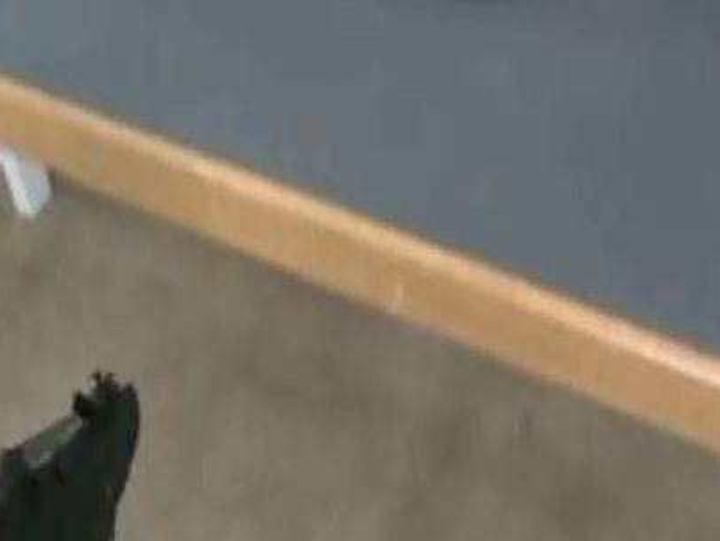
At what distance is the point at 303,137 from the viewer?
0.311m

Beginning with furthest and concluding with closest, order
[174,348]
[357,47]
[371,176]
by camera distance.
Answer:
[174,348] > [357,47] > [371,176]

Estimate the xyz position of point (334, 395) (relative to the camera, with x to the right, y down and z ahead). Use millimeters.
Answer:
(-35, 135, 1246)

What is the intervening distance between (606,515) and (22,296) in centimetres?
87.8

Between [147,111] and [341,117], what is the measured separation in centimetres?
6.8

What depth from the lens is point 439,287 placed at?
10.87 inches

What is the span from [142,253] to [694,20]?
1.134m

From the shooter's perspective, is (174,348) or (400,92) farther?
(174,348)

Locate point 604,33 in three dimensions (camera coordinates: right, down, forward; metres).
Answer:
(0.098, -0.071, 0.352)

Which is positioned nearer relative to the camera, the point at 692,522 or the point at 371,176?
the point at 371,176

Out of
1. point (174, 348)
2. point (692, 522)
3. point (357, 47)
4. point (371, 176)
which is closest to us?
point (371, 176)

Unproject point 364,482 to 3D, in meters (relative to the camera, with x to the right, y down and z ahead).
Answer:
(0.008, 0.215, 1.158)

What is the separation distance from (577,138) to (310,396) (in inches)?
37.55

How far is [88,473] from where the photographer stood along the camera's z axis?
0.107 metres

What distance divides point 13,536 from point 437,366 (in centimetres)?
120.0

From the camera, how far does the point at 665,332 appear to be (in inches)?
10.17

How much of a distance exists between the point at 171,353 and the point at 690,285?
3.543 ft

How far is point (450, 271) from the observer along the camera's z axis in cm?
27.3

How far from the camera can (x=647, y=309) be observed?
263 mm

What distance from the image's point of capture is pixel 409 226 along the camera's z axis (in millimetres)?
284

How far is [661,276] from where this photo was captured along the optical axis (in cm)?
27.2

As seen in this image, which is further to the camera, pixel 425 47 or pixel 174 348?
pixel 174 348

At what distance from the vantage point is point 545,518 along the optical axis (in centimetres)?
113.5
